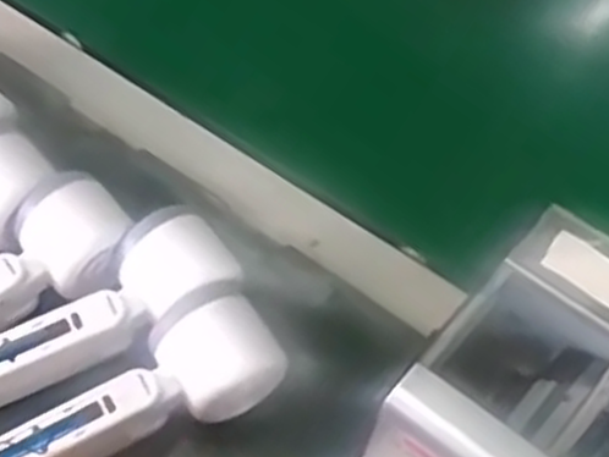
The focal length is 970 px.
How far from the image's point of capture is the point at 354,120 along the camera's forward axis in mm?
1127

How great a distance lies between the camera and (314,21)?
106.4cm

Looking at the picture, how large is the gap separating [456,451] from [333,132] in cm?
76.5

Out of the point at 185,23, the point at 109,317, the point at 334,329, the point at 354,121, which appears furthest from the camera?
the point at 354,121

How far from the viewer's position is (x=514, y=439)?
1.215ft

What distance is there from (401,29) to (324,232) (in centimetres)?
56.8

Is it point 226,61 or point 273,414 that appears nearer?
point 273,414

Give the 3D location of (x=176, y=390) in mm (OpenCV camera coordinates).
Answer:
(-64, 82, 481)

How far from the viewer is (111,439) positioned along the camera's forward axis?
477 mm

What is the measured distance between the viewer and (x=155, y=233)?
1.669ft

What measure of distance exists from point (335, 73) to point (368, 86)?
5.2 cm

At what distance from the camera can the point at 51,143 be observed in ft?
1.947

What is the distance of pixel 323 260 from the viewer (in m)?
0.575

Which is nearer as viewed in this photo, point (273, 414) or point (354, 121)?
point (273, 414)

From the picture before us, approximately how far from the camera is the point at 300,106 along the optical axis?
1101 mm

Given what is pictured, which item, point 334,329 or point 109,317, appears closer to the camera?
point 109,317

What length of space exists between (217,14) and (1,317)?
575 millimetres

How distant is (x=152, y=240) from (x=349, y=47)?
62.7 centimetres

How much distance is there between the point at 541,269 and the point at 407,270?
6.21 inches

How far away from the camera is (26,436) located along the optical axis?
462 mm

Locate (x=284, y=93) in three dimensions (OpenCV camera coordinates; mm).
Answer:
(-24, -147, 1083)

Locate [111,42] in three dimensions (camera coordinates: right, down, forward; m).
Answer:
(-0.191, -0.184, 0.955)

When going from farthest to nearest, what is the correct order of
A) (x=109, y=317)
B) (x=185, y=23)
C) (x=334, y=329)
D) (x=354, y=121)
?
(x=354, y=121) > (x=185, y=23) > (x=334, y=329) > (x=109, y=317)
